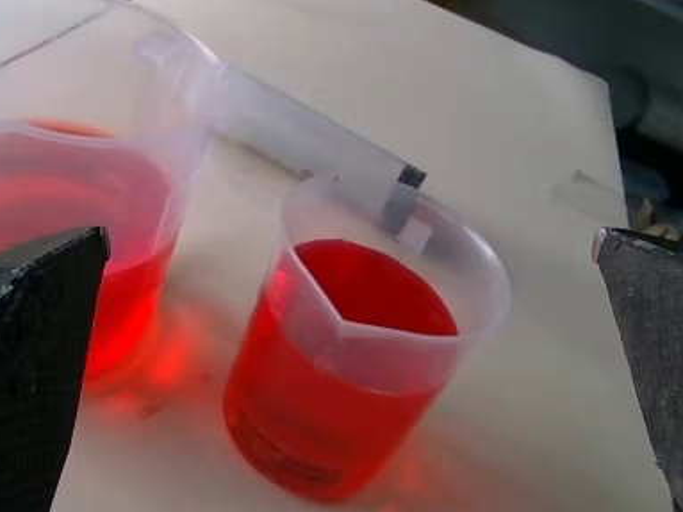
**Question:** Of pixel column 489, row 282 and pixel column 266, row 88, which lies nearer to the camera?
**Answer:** pixel column 489, row 282

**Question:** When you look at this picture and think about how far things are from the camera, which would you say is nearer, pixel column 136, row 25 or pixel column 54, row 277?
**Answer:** pixel column 54, row 277

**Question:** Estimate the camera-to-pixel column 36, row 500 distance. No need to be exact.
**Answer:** 0.07 m

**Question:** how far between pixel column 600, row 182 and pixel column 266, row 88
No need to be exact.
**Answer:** 0.26 m

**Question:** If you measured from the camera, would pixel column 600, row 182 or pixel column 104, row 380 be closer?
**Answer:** pixel column 104, row 380

